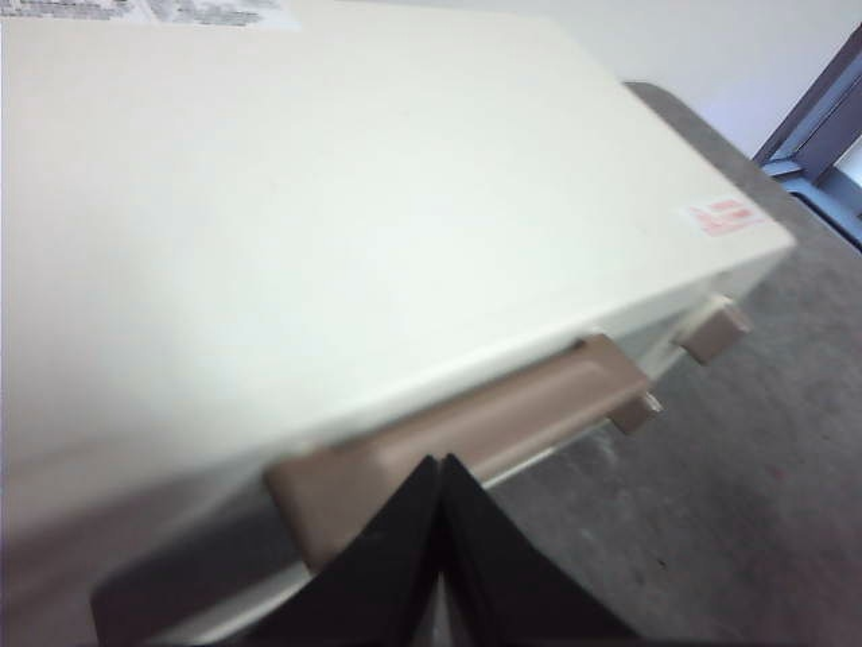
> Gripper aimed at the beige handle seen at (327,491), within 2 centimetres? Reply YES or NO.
NO.
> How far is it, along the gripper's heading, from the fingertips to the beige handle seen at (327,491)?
0.023 metres.
